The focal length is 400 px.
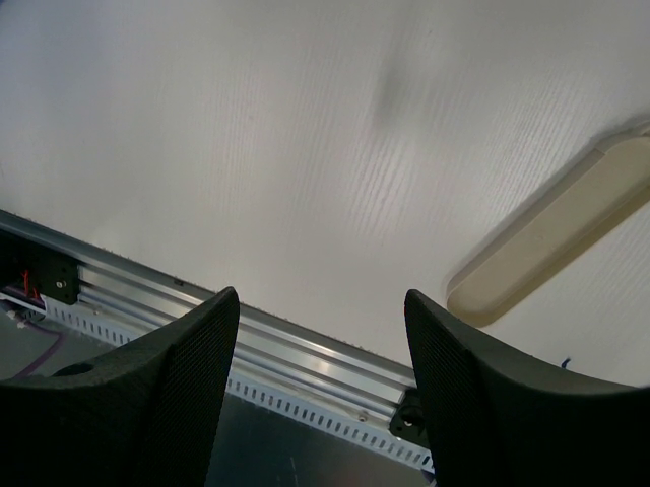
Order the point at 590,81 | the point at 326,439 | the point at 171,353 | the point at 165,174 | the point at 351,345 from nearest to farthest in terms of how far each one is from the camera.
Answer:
the point at 171,353 < the point at 590,81 < the point at 165,174 < the point at 351,345 < the point at 326,439

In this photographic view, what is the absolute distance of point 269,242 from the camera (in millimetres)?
387

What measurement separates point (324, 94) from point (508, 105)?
136 millimetres

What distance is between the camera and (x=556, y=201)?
0.30 m

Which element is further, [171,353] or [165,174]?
[165,174]

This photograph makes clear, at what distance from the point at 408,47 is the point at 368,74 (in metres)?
0.03

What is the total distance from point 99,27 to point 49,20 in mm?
51

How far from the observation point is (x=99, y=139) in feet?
1.27

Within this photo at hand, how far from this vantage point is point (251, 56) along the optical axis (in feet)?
1.03

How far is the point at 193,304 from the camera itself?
0.45 m

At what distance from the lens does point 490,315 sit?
0.35 m

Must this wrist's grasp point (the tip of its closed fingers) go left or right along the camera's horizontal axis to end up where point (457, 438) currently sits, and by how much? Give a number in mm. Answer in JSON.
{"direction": "right", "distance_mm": 31}

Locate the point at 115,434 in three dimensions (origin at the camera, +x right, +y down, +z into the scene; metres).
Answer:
(-0.034, 0.030, 0.062)

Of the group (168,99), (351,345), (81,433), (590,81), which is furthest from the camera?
(351,345)

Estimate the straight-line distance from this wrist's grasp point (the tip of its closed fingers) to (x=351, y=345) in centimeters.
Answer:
28.4

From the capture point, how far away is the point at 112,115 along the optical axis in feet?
1.21

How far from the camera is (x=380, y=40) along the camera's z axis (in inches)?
11.23

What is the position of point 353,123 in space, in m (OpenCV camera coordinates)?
(0.022, -0.095, 0.316)

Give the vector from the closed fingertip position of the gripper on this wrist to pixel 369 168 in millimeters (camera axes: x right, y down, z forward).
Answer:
(38, -79, 180)

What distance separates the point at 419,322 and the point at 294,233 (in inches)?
10.34

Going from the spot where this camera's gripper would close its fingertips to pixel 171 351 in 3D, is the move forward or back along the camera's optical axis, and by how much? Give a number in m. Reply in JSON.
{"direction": "back", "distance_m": 0.065}

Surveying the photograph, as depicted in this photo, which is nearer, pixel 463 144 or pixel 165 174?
pixel 463 144

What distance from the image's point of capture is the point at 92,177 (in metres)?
0.41

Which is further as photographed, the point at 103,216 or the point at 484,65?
the point at 103,216

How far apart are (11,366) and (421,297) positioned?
73.0 centimetres

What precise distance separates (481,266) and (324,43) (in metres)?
0.22

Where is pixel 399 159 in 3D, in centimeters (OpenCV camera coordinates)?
(5.9, -6.7, 32.0)
